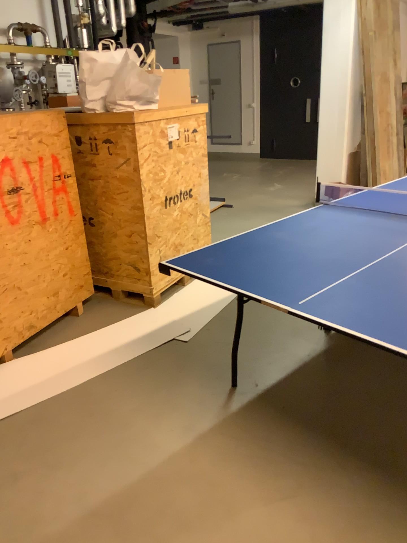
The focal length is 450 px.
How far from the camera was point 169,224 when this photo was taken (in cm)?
342

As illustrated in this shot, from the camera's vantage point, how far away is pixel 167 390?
241cm

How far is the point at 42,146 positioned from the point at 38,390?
144 centimetres

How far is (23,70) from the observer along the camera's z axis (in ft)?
14.9

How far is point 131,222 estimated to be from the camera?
318cm

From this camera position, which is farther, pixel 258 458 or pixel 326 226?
pixel 326 226

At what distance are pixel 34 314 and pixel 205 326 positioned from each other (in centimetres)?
111

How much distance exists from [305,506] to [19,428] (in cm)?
137

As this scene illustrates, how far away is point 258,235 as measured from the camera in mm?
2371

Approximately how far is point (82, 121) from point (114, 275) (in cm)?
114

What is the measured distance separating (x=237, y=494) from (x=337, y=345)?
4.09 feet

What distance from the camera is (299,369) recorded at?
2516 millimetres

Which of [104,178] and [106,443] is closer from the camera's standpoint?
[106,443]

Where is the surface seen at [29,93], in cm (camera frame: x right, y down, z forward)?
(-177, -176, 458)

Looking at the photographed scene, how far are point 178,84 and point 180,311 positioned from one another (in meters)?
1.68

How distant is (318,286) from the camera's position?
5.71 feet

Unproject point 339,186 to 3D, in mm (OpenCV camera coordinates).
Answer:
(900, -519, 2947)

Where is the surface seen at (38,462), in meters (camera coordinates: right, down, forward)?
(-0.72, 0.86, 1.95)

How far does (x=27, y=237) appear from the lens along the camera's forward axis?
8.92 ft

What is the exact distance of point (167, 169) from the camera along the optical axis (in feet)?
10.8

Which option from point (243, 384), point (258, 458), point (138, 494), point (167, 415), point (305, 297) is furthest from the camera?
point (243, 384)

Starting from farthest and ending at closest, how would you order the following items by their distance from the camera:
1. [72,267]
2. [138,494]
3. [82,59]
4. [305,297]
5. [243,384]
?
[72,267] > [82,59] > [243,384] > [138,494] > [305,297]

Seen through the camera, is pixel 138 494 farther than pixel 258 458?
No
